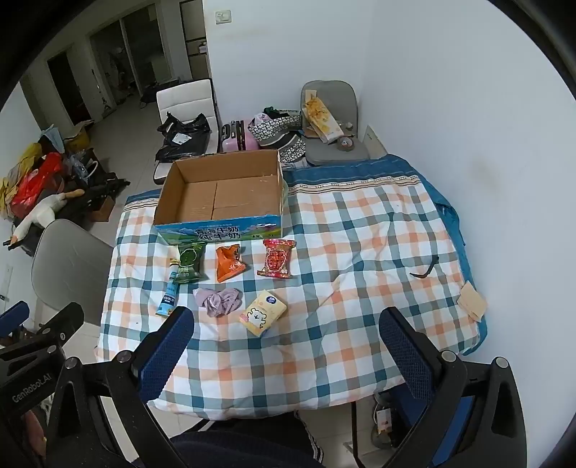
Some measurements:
(1) How far from the camera would you say the empty cardboard box is? (in centimeters) Reply in plain English.
Solution: The distance from the camera to the empty cardboard box comes out to 65.4 cm.
(2) Edge to edge, how wide is the yellow tissue pack? (in centimeters) Reply in plain English.
Solution: For the yellow tissue pack, the width is 6.7 cm.
(3) For this photo, is the crumpled lilac cloth or the checked quilt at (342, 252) closer to the camera? Reply in plain English.
Solution: Of the crumpled lilac cloth and the checked quilt, the shallower in depth is the crumpled lilac cloth.
(4) Calculate the distance from the red packet at (276, 258) to the blue tube at (168, 297). (in centimeters) Reply in plain English.
Solution: The Euclidean distance from the red packet at (276, 258) to the blue tube measures 28.8 cm.
(5) Depth estimate for the green packet at (189, 263), please. (in centimeters) Reply in plain English.
Solution: The green packet at (189, 263) is at a depth of 52.0 cm.
